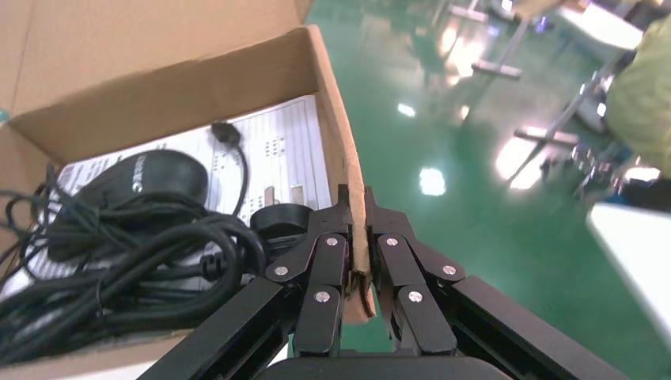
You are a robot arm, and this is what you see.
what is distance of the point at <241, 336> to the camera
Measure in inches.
approximately 3.2 inches

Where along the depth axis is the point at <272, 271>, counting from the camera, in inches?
approximately 3.9 inches

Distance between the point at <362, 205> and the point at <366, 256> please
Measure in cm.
approximately 2.3 centimeters

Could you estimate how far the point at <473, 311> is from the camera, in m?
approximately 0.089 meters

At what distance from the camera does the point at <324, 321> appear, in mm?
approximately 80 millimeters

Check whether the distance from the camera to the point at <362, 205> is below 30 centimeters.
yes

